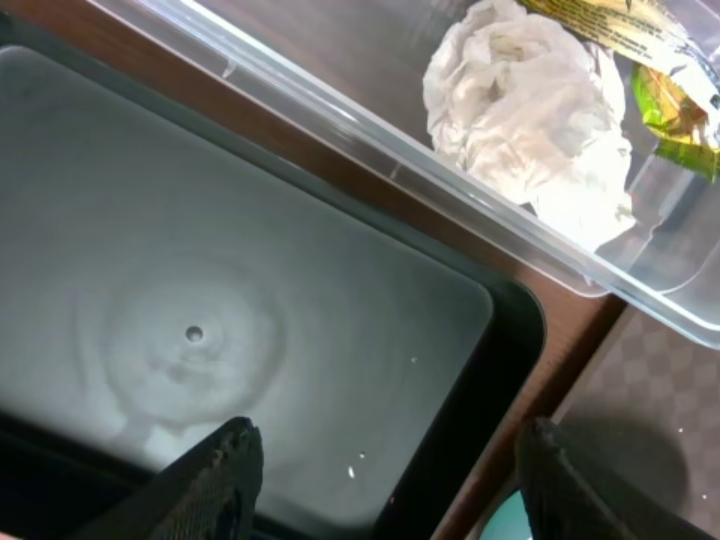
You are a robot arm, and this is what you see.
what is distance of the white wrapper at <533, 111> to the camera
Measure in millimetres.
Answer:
Roughly 166 millimetres from the viewpoint.
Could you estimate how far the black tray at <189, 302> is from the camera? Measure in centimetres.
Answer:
The depth is 23.2 centimetres.
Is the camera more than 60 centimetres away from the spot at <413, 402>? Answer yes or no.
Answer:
No.
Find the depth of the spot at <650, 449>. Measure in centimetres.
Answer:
Depth: 25.2 centimetres.
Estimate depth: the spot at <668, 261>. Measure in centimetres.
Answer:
It's roughly 18.4 centimetres from the lens.
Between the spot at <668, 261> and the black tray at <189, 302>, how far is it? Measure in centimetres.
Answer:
Estimated: 20.7 centimetres.
